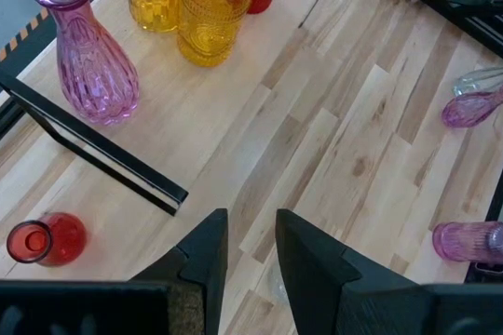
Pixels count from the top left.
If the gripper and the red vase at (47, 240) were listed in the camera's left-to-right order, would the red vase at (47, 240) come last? No.
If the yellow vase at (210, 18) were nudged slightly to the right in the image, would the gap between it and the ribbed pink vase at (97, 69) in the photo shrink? No.
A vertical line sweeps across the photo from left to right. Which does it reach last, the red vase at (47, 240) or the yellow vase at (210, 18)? The yellow vase.
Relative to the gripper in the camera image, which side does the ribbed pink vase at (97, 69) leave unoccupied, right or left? Right.
